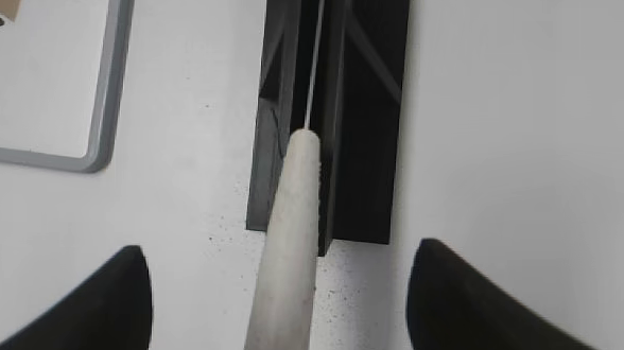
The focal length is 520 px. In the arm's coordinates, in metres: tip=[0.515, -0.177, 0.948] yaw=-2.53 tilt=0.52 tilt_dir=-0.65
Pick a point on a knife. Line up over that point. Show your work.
Knife: pixel (282, 292)
Where the gripper would land: (293, 273)
Offset right in the picture ≈ -0.002 m
Offset up in the picture ≈ -0.005 m
Picture right, in the arm's axes = (cos(yaw), sin(yaw)) = (cos(-2.53), sin(-2.53)) = (-0.819, -0.574)
Picture up, in the arm's axes = (-sin(yaw), cos(yaw)) = (0.574, -0.819)
Move = offset right * picture right + offset up * picture up = -0.002 * (-0.819, -0.574) + (-0.005) * (0.574, -0.819) = (-0.001, 0.005) m
Target = tip + move = (0.515, -0.177) + (-0.001, 0.005) = (0.514, -0.172) m
Distance to move = sqrt((-0.001)^2 + 0.005^2) = 0.005 m
Lined up to begin with (within 0.02 m)? 0.005 < 0.02, so yes
